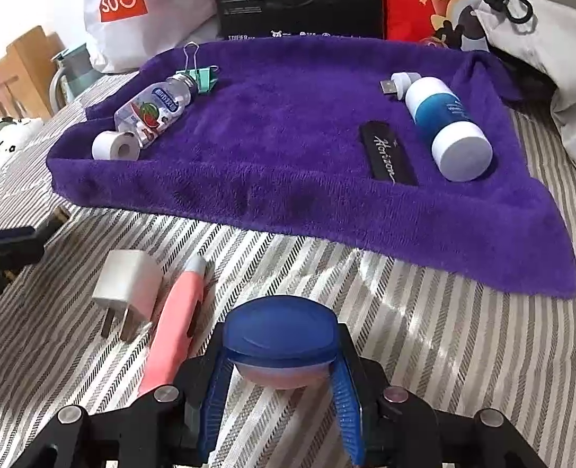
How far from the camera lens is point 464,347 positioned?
0.120 meters

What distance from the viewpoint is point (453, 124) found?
0.519ft

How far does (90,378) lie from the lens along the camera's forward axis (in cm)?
13.1

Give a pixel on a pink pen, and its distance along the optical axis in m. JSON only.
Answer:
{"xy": [174, 318], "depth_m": 0.136}

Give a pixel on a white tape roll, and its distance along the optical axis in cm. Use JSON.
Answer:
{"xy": [114, 146], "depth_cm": 21.0}

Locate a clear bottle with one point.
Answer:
(153, 111)

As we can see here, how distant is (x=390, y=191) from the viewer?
0.439 ft

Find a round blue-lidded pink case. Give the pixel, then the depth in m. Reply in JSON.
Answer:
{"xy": [281, 332], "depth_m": 0.093}

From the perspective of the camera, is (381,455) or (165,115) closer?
(381,455)

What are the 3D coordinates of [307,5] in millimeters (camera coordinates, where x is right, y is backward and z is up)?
(22, -293, 250)

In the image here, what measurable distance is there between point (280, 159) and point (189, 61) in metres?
0.205

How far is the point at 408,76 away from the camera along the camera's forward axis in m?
0.223

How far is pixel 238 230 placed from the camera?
0.177 m

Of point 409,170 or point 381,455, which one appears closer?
point 381,455

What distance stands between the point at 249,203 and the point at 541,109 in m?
0.298

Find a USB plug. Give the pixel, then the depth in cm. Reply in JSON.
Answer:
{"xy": [397, 81], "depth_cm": 22.6}

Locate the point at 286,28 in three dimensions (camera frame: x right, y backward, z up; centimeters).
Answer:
(-0.1, -32.7, 24.0)

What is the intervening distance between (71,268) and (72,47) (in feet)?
1.611

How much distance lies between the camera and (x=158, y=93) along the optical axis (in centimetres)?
23.7

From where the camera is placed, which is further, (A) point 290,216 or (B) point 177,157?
(B) point 177,157

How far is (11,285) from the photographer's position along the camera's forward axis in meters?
0.177

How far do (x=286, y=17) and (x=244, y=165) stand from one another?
269 mm

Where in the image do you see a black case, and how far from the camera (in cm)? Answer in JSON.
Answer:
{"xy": [386, 153], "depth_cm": 18.1}
